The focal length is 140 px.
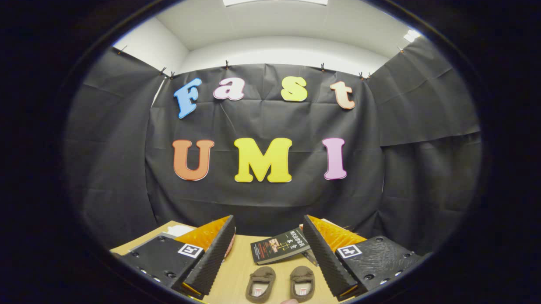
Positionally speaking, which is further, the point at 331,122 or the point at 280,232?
the point at 331,122

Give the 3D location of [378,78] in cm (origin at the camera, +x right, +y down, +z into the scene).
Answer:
(90.4, -71.9, 74.5)

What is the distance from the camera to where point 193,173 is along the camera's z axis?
0.831 metres

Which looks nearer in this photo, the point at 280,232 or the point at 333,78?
the point at 280,232

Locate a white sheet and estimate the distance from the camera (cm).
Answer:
(179, 230), 47.0 cm

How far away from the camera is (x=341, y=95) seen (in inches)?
35.66

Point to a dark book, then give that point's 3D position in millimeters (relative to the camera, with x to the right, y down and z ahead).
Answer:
(279, 246), at (36, 468, 475)

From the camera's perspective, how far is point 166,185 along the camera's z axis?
2.588 feet

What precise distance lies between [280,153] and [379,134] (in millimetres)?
791

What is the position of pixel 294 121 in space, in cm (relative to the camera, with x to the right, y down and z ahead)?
(15.6, -22.8, 88.7)

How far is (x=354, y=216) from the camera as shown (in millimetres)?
771

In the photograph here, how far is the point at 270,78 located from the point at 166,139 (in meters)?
0.949

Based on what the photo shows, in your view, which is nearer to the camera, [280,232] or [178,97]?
[280,232]

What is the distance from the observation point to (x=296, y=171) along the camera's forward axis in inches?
33.36

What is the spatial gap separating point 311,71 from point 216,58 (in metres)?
0.888

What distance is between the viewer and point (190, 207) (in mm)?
785

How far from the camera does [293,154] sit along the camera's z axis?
0.861 meters

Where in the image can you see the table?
(238,267)

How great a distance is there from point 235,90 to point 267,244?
3.607 feet

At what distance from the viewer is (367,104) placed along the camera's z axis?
87.3cm
